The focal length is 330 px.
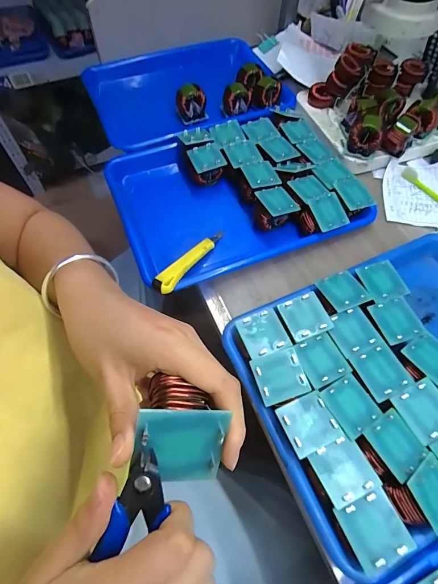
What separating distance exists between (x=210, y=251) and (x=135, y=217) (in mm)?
120

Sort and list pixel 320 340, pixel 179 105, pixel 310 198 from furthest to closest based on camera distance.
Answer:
pixel 179 105, pixel 310 198, pixel 320 340

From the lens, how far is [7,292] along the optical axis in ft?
0.733

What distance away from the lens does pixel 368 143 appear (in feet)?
1.613

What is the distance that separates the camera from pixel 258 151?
19.18 inches

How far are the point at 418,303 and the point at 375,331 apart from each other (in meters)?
0.117

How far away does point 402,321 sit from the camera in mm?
352

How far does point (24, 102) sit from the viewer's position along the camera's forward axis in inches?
55.91

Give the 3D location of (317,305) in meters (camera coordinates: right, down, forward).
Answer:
(0.107, 0.015, 0.357)

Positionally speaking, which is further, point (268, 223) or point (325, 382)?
point (268, 223)

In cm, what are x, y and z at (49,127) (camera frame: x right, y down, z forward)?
(-74.2, -72.0, 144.4)

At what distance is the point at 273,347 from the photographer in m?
0.333

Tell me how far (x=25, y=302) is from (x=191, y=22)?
90.3 centimetres

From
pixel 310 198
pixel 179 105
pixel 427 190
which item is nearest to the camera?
pixel 310 198

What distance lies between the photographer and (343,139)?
1.766ft

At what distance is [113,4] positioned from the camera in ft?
2.751

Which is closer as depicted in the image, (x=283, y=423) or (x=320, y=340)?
(x=283, y=423)

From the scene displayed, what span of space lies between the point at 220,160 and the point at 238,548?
0.505 meters

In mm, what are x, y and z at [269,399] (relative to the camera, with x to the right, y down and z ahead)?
(47, 101, 308)

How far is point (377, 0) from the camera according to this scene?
0.420 metres

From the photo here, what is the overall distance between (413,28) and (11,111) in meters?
1.600

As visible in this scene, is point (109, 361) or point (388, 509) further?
point (388, 509)

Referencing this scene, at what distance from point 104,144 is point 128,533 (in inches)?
61.29
